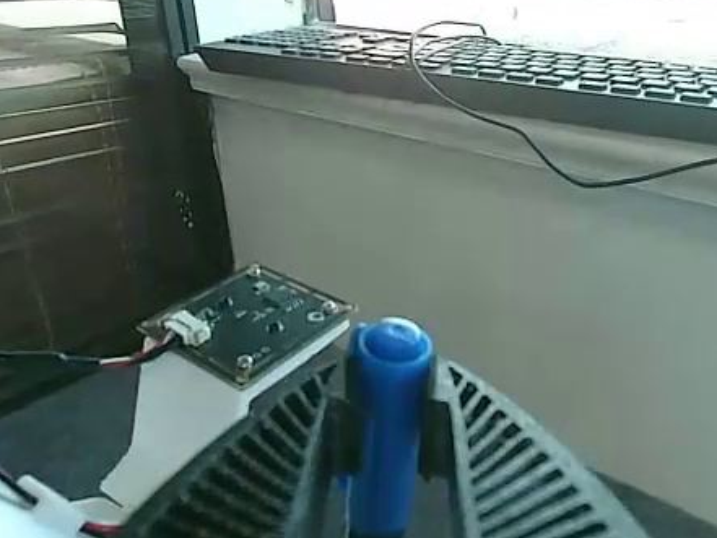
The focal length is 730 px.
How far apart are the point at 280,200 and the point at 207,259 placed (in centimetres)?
16.8

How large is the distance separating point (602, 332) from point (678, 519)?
14.0 cm

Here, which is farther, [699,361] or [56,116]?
[56,116]

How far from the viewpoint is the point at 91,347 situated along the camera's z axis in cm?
76.5

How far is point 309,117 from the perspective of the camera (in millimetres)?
625

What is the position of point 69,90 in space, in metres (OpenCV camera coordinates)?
(-0.256, -0.160, 0.680)

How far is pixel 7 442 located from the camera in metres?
0.648

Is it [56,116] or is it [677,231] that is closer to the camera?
[677,231]

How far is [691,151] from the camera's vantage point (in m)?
0.378

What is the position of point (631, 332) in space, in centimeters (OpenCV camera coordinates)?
(18.4, 4.3, 48.1)

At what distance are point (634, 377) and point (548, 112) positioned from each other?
196 mm

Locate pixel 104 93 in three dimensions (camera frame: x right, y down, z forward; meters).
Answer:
(-0.233, -0.163, 0.702)

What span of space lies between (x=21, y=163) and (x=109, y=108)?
9.2 centimetres

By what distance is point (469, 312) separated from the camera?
1.907ft

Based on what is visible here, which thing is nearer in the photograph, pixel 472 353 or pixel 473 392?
pixel 473 392

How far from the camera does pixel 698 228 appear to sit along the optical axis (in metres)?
0.418

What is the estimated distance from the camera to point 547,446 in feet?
0.334

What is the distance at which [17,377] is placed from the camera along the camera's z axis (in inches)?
28.10

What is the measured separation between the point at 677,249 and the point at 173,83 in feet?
1.694

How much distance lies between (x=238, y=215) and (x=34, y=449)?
0.895 ft

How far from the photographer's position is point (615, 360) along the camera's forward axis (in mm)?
499

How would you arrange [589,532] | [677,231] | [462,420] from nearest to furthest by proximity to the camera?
[589,532]
[462,420]
[677,231]

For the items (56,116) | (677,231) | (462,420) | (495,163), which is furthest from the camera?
(56,116)
